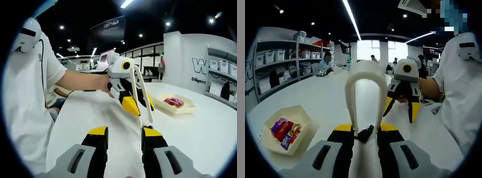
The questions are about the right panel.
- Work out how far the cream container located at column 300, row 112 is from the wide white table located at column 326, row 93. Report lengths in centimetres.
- approximately 21.1 centimetres
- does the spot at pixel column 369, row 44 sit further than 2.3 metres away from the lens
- yes
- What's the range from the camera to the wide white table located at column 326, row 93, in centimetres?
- approximately 38.7 centimetres
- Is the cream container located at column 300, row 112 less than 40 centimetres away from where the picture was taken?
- yes
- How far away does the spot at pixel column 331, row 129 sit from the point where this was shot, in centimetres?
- approximately 16.2 centimetres
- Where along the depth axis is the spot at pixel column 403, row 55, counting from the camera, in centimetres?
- approximately 509.1 centimetres
